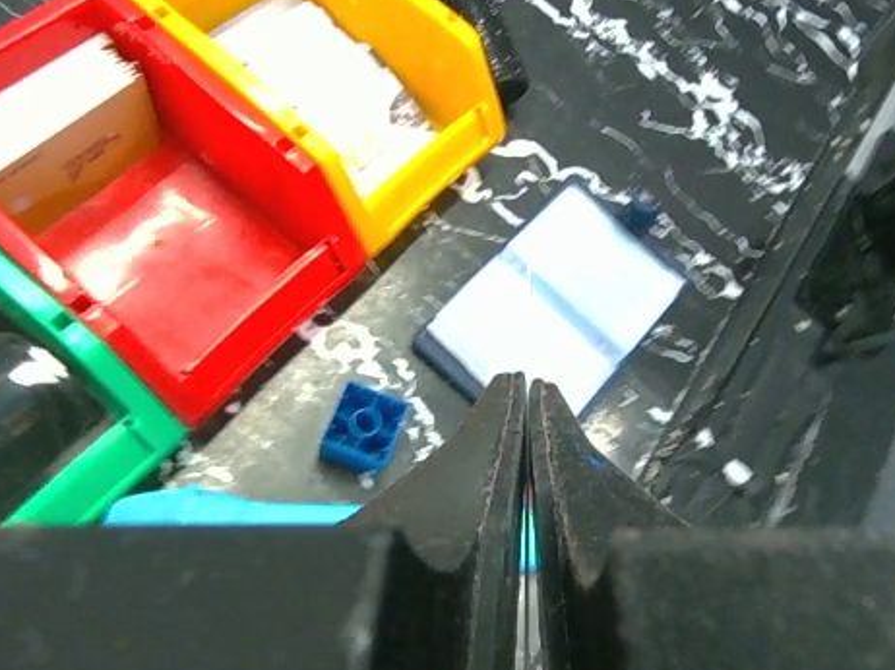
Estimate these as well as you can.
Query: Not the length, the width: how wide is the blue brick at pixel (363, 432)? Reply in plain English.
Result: Edge to edge, the blue brick at pixel (363, 432) spans 0.032 m.
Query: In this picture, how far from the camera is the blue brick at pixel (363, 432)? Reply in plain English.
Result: Along the camera's viewing axis, the blue brick at pixel (363, 432) is 0.367 m out.
